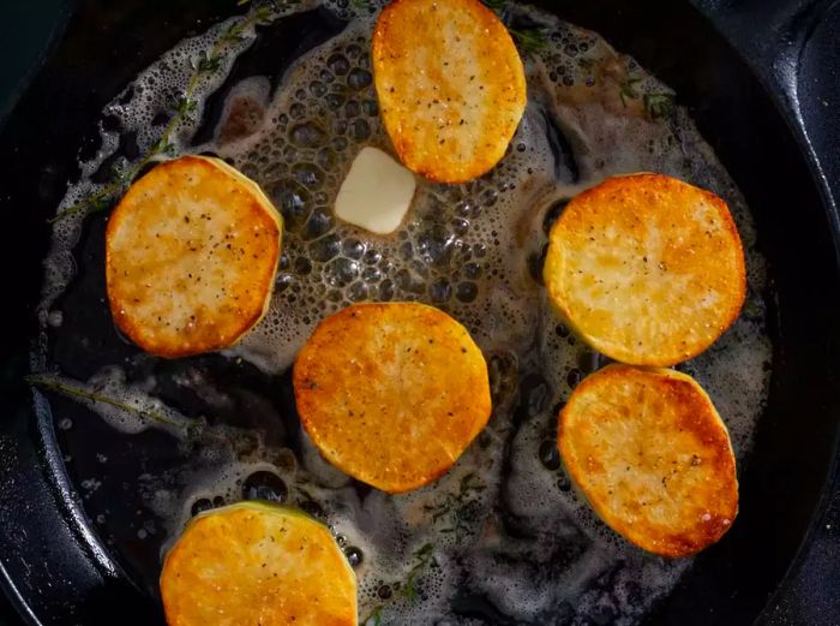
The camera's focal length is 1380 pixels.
(1) Depth reading at the point at x=160, y=137? In cm, please. Roughly is fine.
Solution: 44
(2) Depth reading at the round potato slice @ x=647, y=268? In cm, please. Roughly is fine.
Solution: 41
(3) Depth reading at the butter pat @ x=376, y=192? In cm, please. Roughly is fine.
Solution: 44
(4) Depth reading at the thyme sprig @ x=113, y=401? In cm, please. Roughly is fine.
Solution: 44
(5) Depth reading at the point at x=702, y=234? In cm, please. Roughly is fine.
Solution: 41
